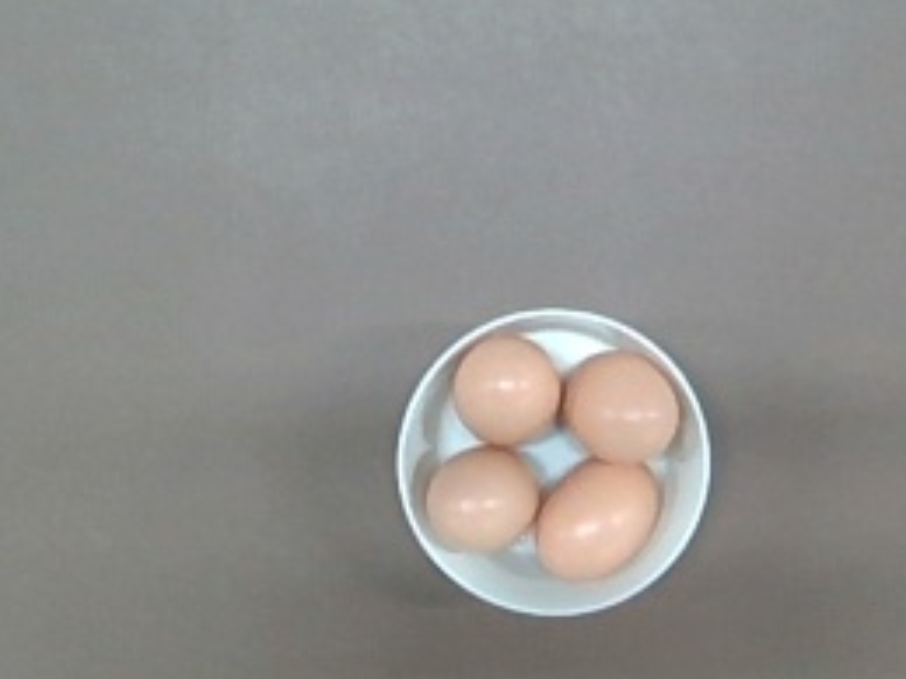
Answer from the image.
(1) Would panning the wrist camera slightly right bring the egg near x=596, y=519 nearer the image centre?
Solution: yes
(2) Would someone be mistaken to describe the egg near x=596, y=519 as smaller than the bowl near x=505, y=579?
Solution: no
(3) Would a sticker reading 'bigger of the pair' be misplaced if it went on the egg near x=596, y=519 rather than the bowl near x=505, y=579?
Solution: yes
